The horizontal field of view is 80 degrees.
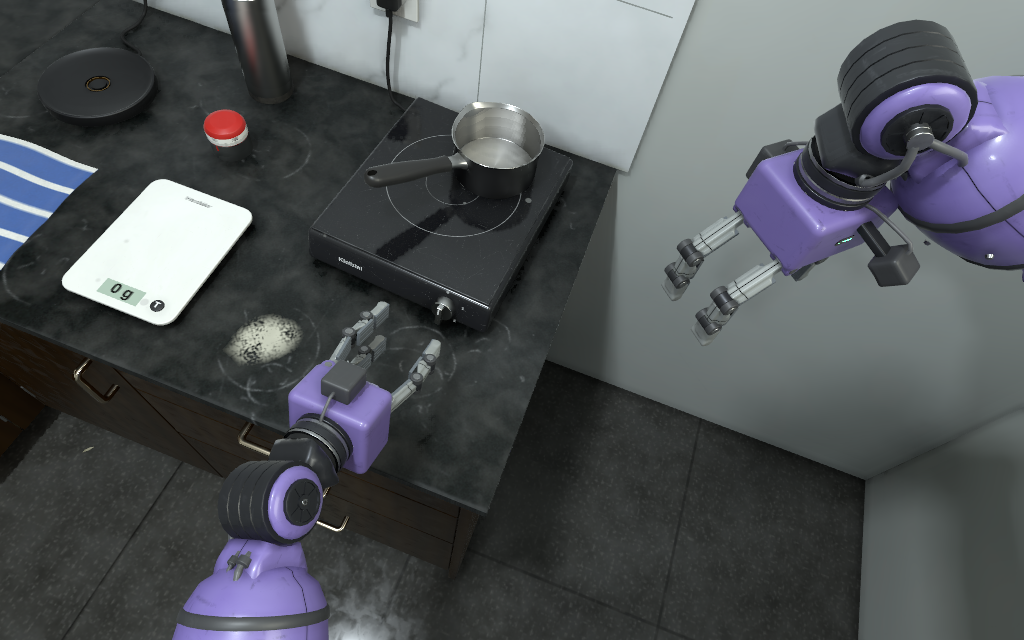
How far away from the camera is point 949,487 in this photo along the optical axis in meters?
1.357

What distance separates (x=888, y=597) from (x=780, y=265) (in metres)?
1.315

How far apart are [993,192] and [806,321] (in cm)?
89.2

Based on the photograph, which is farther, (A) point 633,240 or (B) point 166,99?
(A) point 633,240

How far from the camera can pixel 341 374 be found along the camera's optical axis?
602 millimetres

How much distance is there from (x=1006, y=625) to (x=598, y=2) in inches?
49.88

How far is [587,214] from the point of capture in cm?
103.0

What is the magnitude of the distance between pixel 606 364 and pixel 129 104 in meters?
1.197

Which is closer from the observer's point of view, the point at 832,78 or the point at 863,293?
the point at 832,78

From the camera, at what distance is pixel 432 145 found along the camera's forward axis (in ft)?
3.210

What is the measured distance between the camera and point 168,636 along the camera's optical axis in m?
1.309

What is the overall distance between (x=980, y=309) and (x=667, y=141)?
63.0 cm

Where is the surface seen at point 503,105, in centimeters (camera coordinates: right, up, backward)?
(-1.3, 33.0, -94.4)

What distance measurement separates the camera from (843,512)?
1.627 meters

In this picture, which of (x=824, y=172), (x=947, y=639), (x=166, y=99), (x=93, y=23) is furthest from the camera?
(x=947, y=639)

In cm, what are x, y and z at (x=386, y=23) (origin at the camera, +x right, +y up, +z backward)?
(-20.7, 48.9, -101.3)

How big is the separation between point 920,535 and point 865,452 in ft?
0.769

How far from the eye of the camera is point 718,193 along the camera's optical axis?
3.507ft

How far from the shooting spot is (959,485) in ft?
4.361

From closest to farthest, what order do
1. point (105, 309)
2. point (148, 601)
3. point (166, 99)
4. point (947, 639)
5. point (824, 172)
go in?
point (824, 172), point (105, 309), point (166, 99), point (947, 639), point (148, 601)

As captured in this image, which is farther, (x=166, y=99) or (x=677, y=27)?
(x=166, y=99)

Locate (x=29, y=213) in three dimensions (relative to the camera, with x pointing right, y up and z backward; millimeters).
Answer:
(-708, 156, -902)

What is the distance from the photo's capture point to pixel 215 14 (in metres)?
1.125
